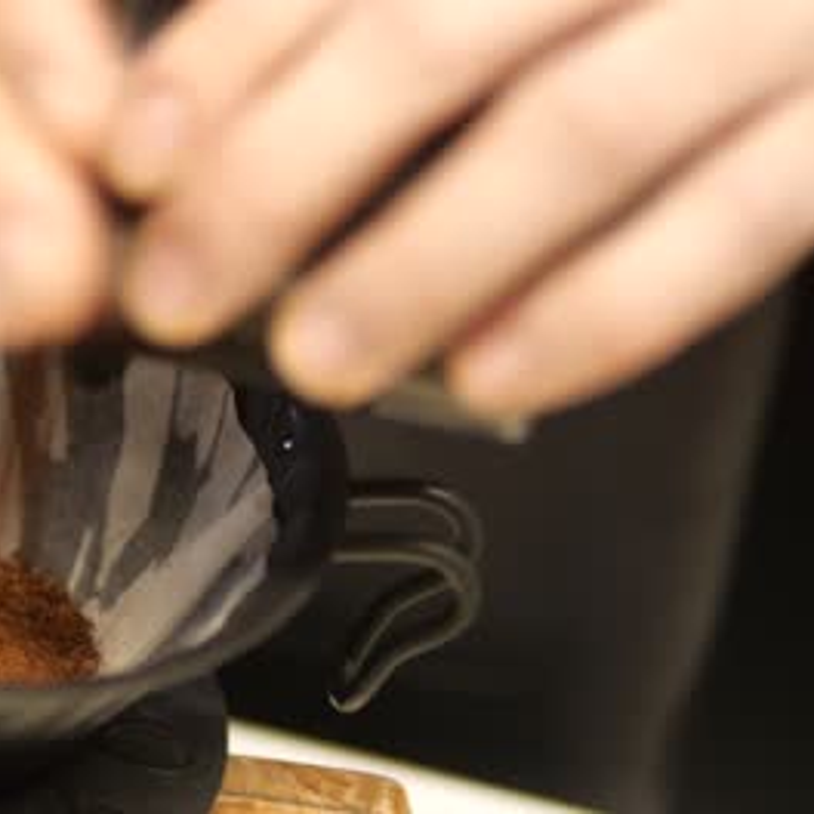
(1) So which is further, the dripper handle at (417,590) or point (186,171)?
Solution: dripper handle at (417,590)
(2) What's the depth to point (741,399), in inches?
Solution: 22
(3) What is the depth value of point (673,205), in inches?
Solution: 13
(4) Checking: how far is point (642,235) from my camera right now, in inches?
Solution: 13
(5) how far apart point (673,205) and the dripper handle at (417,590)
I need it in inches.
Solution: 4
